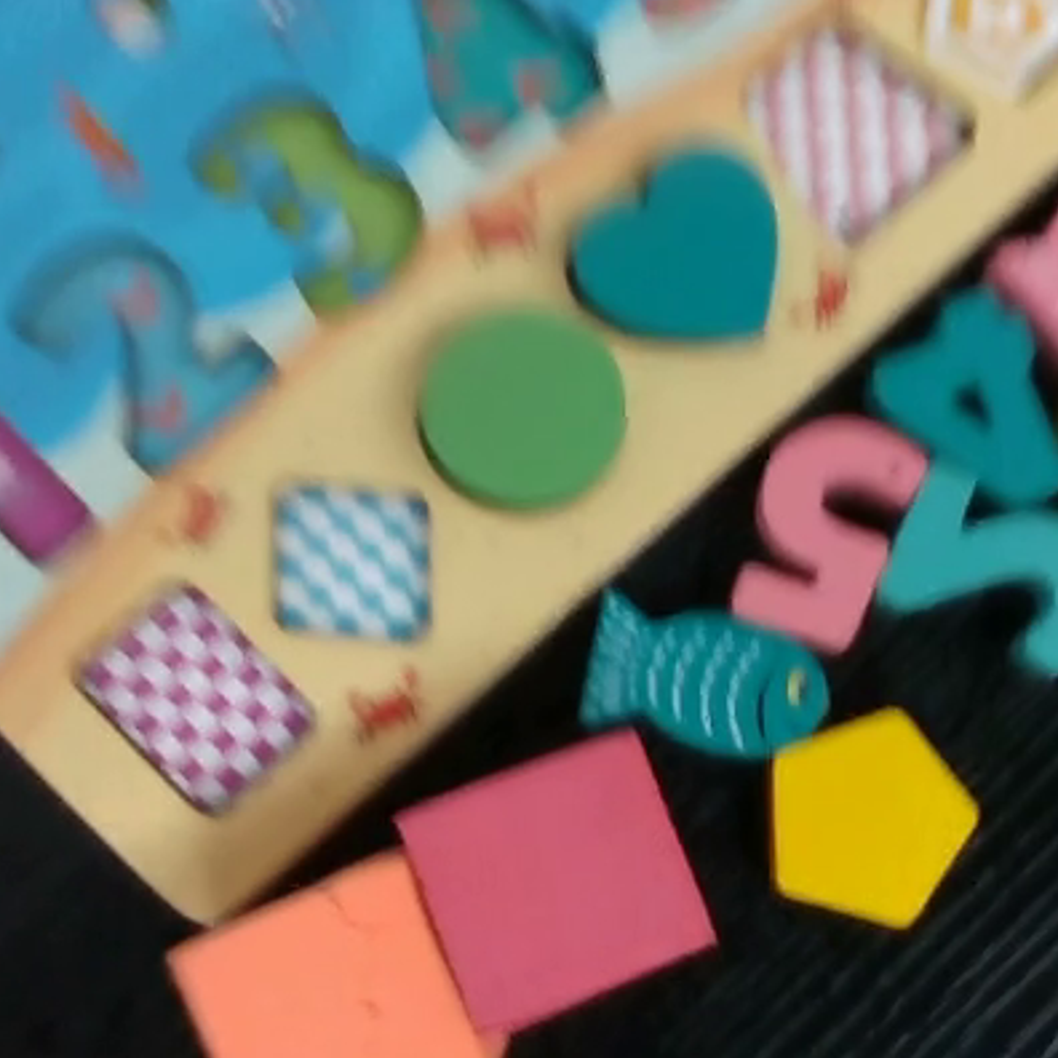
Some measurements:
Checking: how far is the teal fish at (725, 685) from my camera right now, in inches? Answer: around 10.4 inches
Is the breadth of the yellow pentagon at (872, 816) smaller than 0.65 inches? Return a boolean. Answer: false
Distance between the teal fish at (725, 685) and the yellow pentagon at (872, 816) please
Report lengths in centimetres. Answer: around 3.2 centimetres
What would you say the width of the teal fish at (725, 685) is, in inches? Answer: around 0.9 inches
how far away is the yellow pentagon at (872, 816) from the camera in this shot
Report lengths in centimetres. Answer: around 26.4 centimetres
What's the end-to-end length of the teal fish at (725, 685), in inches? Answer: around 1.6 inches
